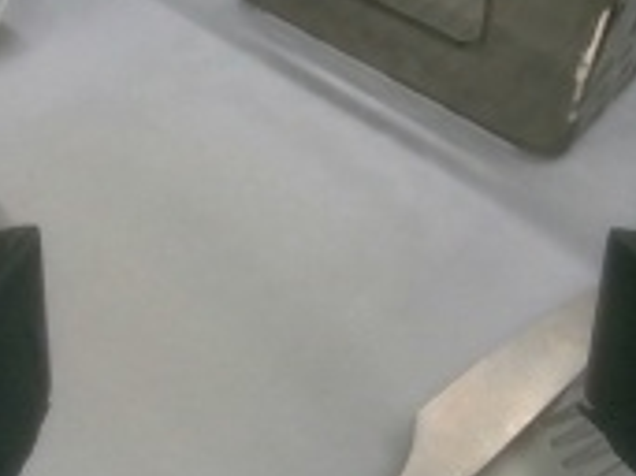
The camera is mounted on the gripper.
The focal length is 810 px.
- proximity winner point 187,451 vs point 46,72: point 187,451
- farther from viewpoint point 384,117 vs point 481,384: point 384,117
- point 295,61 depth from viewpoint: 313 mm
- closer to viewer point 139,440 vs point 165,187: point 139,440
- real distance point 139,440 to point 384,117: 144 mm
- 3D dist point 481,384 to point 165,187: 124 mm
